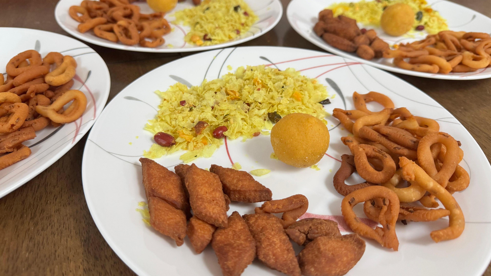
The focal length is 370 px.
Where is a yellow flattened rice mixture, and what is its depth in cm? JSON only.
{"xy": [232, 108], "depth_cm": 29.9}
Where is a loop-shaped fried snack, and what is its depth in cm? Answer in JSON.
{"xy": [439, 194], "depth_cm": 23.1}
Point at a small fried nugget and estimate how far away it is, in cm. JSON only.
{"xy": [241, 185], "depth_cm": 23.7}
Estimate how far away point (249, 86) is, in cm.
31.5
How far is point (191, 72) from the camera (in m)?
0.342
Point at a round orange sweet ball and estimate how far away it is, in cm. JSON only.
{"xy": [300, 140], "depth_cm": 25.5}
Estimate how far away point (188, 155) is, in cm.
27.6
